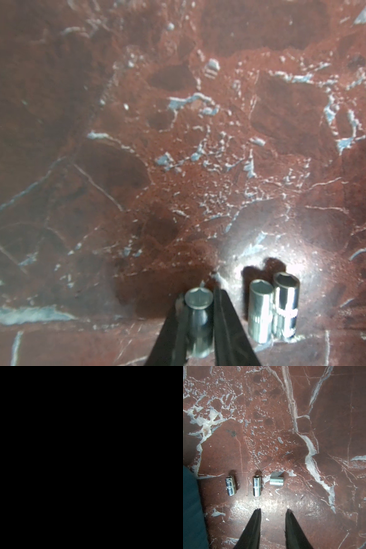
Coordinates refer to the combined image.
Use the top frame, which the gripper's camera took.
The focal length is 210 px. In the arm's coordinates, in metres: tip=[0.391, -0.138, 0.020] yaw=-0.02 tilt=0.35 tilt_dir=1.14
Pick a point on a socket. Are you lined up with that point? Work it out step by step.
Socket: at (198, 323)
Where the gripper would land: (201, 298)
Offset right in the image ≈ -0.003 m
Offset up in the image ≈ -0.005 m
Image right, in the arm's axes = (cos(yaw), sin(yaw)) = (cos(-0.02), sin(-0.02)) = (1.000, -0.020)
Image up, in the arm's axes = (-sin(yaw), cos(yaw)) = (0.020, 1.000)
Move = offset right × image right + offset up × image up = -0.003 × (1.000, -0.020) + (-0.005) × (0.020, 1.000) = (-0.003, -0.005) m
Goal = tip + move = (0.391, -0.138) + (-0.003, -0.005) = (0.388, -0.143) m
Distance to move = √((-0.003)² + (-0.005)²) = 0.006 m
Lined up (within 0.02 m)? 0.006 < 0.02, so yes
